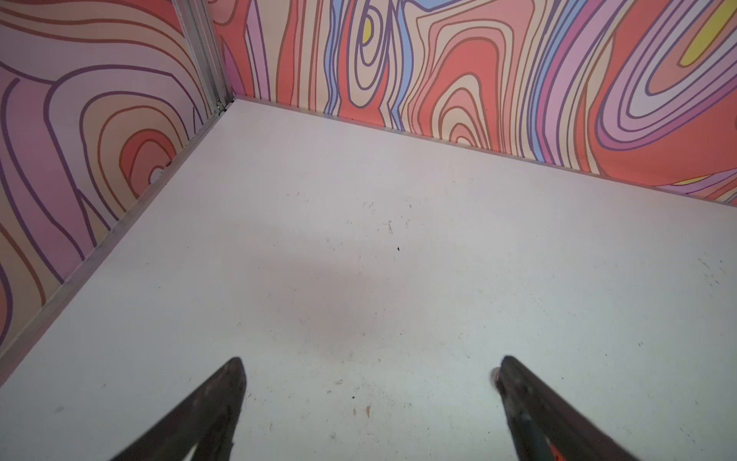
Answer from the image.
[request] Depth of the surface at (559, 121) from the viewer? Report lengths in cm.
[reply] 47.0 cm, roughly.
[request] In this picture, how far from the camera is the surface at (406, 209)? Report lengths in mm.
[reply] Around 380 mm.
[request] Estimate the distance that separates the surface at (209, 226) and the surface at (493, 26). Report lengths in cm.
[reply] Around 48.2 cm.
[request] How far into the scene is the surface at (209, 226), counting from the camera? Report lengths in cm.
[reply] I'd say 31.9 cm.
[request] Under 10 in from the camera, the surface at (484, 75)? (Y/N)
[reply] N
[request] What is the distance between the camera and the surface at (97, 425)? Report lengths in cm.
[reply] Approximately 20.6 cm.
